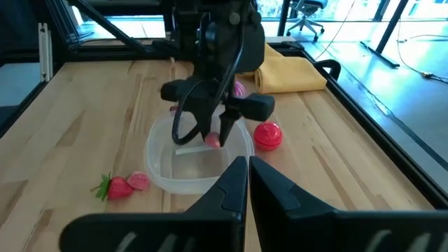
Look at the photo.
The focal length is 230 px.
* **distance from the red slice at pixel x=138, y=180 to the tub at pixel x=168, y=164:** 57 mm.
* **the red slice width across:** 35 mm.
